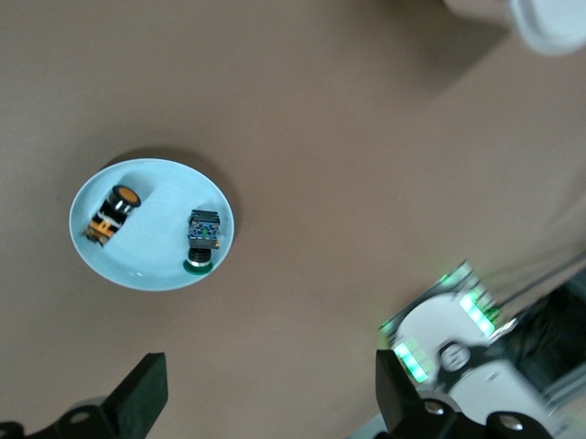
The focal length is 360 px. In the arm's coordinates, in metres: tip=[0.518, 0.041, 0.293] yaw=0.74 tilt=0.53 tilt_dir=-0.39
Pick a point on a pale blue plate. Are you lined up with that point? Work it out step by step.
Pale blue plate: pixel (143, 256)
Spot straight below the gripper: (223, 144)
Error right in the image ≈ -0.120 m
Error up in the image ≈ -0.138 m
Image right, in the arm's axes = (cos(yaw), sin(yaw)) = (cos(0.74), sin(0.74)) = (0.738, 0.674)
Image up, in the arm's axes = (-sin(yaw), cos(yaw)) = (-0.674, 0.738)
Move = error right × image right + error up × image up = -0.120 × (0.738, 0.674) + (-0.138) × (-0.674, 0.738) = (0.004, -0.183) m
New position = tip + move = (0.518, 0.041) + (0.004, -0.183) = (0.522, -0.142) m
Length of the move = √(0.004² + (-0.183)²) = 0.183 m
Lined up (within 0.02 m)? 0.183 ≥ 0.02, so no
